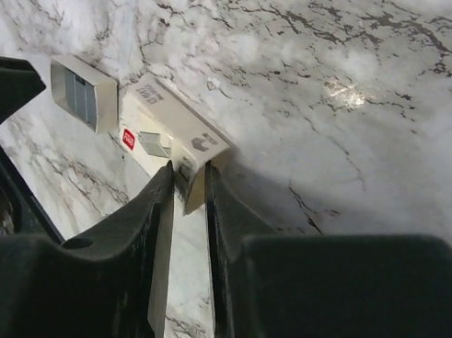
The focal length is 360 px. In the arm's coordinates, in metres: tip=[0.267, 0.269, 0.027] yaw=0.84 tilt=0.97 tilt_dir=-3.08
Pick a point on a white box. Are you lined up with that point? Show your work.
White box: pixel (161, 130)
Spot straight below the gripper: (189, 175)
Offset right in the image ≈ -0.010 m
Offset up in the image ≈ 0.018 m
Image right, in the arm's axes = (cos(yaw), sin(yaw)) = (cos(0.84), sin(0.84)) = (0.667, 0.745)
Image up, in the arm's axes = (-sin(yaw), cos(yaw)) = (-0.745, 0.667)
Move = offset right × image right + offset up × image up = -0.010 × (0.667, 0.745) + 0.018 × (-0.745, 0.667) = (-0.020, 0.005) m
Goal = tip + move = (0.267, 0.269) + (-0.020, 0.005) = (0.247, 0.274) m
Length of the move = √((-0.020)² + 0.005²) = 0.021 m
Lined up (within 0.02 m)? 0.021 ≥ 0.02, so no
